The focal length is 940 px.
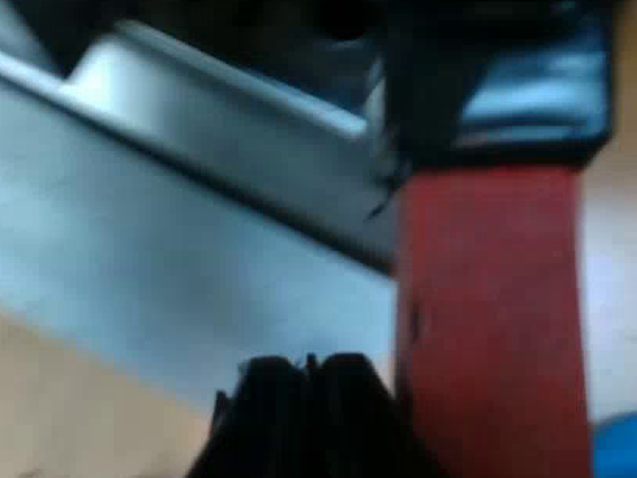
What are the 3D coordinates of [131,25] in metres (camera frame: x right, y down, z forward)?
(-0.050, -0.057, 0.251)

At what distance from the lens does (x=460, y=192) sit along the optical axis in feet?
0.355

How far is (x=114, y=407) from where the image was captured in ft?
0.947

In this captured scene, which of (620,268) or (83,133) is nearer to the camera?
(83,133)

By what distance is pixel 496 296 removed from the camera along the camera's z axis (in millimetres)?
106

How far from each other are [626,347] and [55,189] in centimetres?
17.8

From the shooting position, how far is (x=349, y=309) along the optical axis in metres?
0.246

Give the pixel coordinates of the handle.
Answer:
[497,63]

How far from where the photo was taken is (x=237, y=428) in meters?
0.097

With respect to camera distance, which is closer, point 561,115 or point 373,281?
point 561,115

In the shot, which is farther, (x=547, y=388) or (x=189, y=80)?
(x=189, y=80)

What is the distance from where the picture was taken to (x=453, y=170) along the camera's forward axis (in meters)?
0.109

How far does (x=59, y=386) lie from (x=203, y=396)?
70mm

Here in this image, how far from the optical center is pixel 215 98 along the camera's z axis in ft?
0.816

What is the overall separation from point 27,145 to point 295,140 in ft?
0.232

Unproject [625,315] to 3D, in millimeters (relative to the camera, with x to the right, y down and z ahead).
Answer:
(95, 24, 299)

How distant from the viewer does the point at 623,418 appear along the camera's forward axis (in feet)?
0.955

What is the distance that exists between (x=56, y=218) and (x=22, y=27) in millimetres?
51

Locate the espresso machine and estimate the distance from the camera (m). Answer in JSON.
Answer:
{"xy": [77, 201], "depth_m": 0.245}
